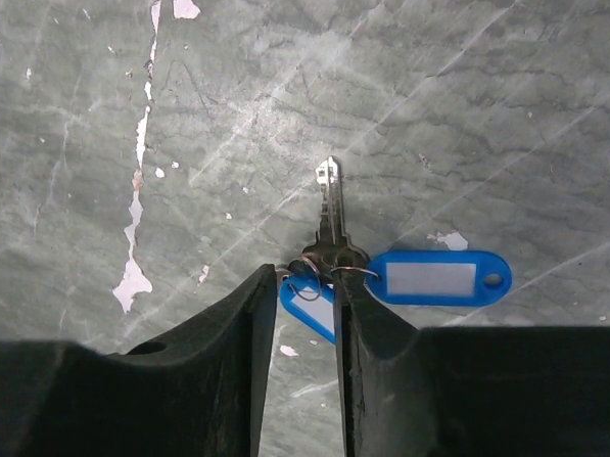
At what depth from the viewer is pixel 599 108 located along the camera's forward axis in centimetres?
10.0

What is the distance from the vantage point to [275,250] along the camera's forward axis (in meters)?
0.158

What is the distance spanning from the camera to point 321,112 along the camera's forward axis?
124mm

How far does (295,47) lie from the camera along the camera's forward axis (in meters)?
0.116

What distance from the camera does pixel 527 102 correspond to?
105 millimetres

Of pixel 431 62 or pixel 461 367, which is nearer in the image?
pixel 461 367

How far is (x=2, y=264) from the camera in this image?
0.222 meters

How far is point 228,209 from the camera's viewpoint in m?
0.155

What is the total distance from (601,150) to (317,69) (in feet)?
0.270

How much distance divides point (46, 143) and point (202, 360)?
5.73 inches

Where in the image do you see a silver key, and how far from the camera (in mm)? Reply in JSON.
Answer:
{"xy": [331, 212], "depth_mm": 141}

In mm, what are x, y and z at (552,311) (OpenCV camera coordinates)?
(85, 29, 134)

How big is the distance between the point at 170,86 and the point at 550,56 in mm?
114

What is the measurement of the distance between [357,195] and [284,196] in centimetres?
2.6

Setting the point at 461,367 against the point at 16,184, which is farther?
the point at 16,184

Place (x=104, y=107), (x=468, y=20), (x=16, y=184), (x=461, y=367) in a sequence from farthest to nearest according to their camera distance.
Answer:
(x=16, y=184) → (x=104, y=107) → (x=468, y=20) → (x=461, y=367)

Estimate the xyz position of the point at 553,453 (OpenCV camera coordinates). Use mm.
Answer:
(22, 20, 34)

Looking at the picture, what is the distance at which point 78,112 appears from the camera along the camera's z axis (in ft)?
0.503
